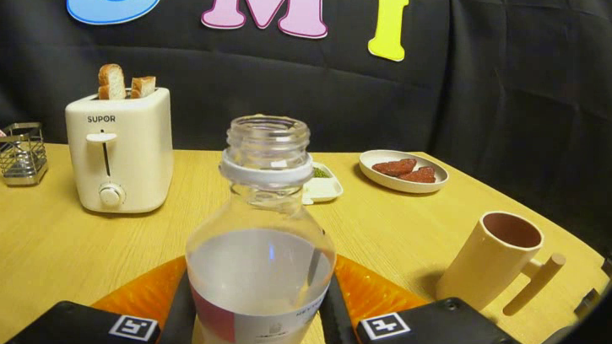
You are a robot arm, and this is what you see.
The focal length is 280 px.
Now find how far the orange coaster seen at (x=145, y=292) is from the small white dish seen at (x=325, y=185). I need it in inches. Tell me briefly.

15.1 inches or so.

Estimate how far the bottle seen at (x=260, y=274) lies from the oval plate seen at (x=403, y=171) in the physical scene. I need it in inches. Tell me briefly.

20.6 inches or so.

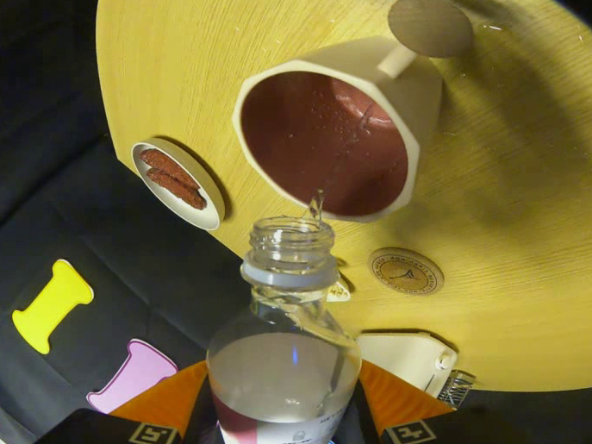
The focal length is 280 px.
Now find how far the spot at pixel (x=93, y=108) is from the round grey coaster seen at (x=407, y=272). I need it in inches. Tell me briefly.

38.7 inches or so.

Estimate how far the spot at pixel (x=518, y=205) lies from the small white dish seen at (x=177, y=182) in the physical scene. I need it in inches. Tell me briefly.

17.9 inches or so.

